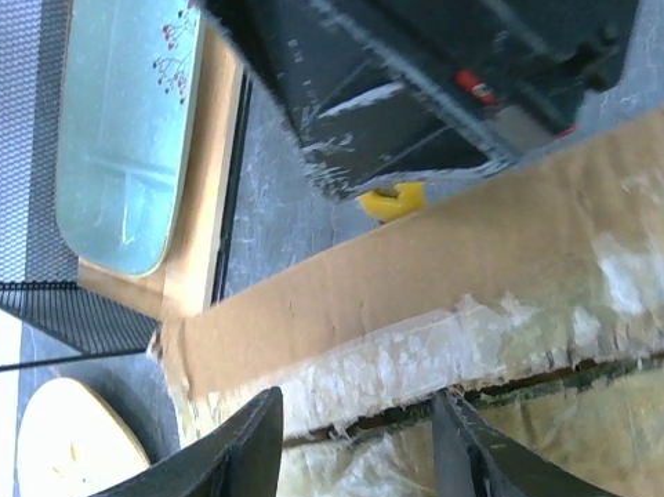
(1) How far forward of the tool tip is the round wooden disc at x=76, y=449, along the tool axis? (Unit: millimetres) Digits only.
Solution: 147
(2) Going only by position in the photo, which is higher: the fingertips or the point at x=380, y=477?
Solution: The fingertips
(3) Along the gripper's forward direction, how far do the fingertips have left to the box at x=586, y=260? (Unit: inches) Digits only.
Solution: 0.6
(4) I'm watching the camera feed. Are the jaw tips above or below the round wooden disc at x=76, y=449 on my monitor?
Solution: Above
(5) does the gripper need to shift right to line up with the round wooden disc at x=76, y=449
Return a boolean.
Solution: False
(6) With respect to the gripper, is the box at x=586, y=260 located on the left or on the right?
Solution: right
